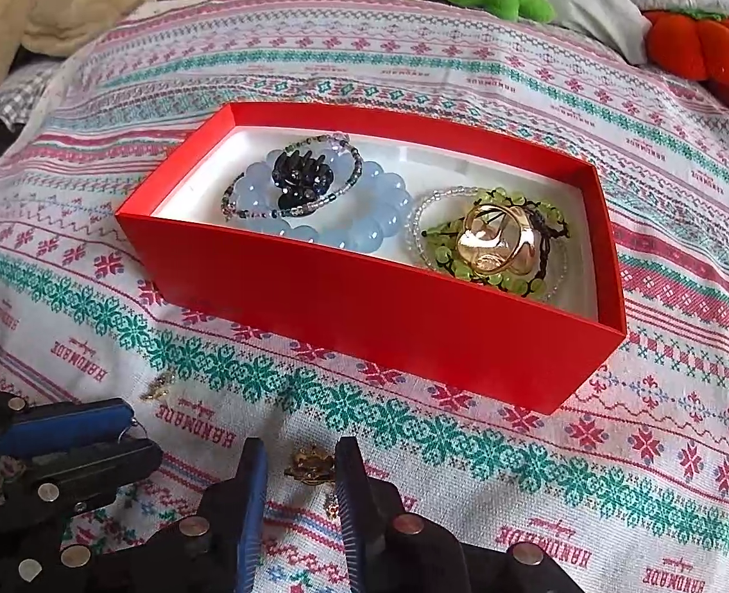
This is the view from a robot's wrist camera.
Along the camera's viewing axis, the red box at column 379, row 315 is 129 millimeters out.
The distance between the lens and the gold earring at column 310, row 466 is 126 millimeters.
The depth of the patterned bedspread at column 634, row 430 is 128 millimeters.
